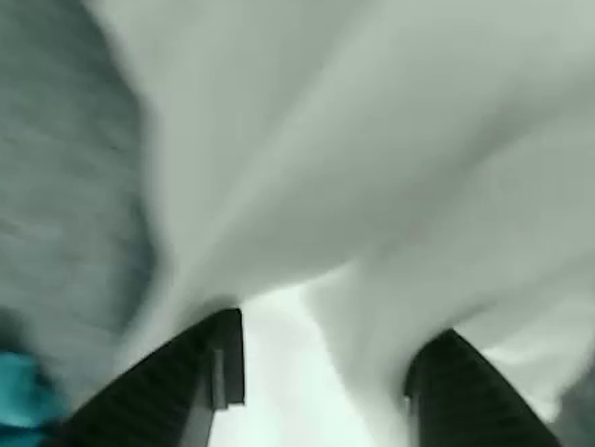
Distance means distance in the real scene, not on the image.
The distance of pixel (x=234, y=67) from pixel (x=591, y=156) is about 87 mm.
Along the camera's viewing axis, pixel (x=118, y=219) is 166 mm out.
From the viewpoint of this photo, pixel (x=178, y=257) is 161 mm away.
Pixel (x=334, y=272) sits 161 mm from the camera.
